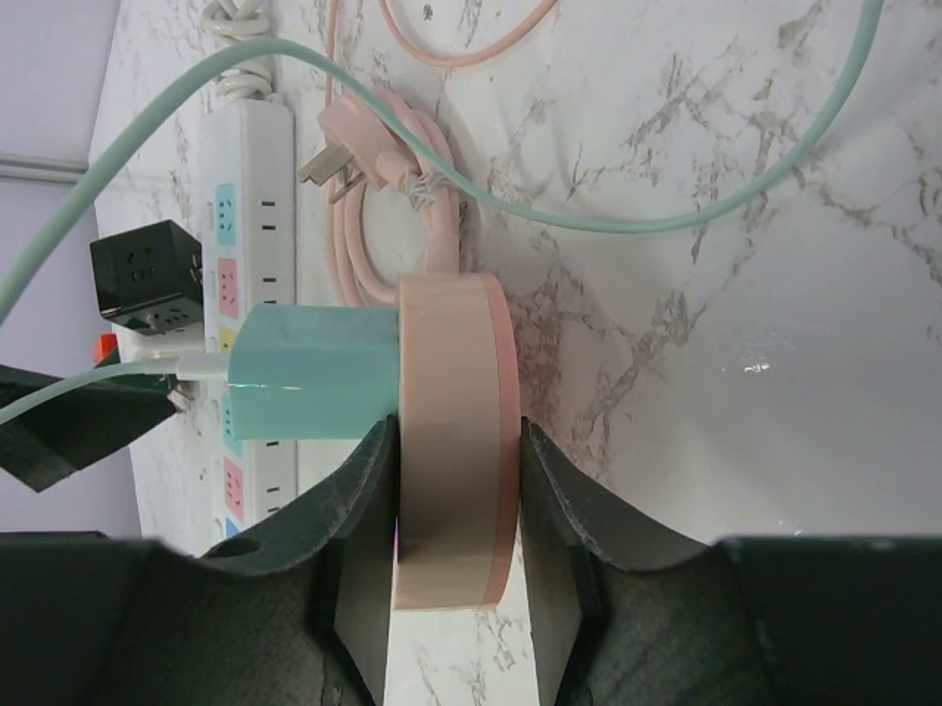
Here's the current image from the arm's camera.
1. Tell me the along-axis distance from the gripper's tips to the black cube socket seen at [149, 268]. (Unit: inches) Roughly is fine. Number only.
9
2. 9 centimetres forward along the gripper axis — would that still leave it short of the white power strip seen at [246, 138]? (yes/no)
Yes.
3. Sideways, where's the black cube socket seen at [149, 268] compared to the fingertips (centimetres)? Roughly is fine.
left 22
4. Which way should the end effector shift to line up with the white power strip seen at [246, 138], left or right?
left
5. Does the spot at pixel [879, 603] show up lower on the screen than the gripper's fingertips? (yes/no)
Yes.
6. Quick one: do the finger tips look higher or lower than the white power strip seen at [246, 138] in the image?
Lower.
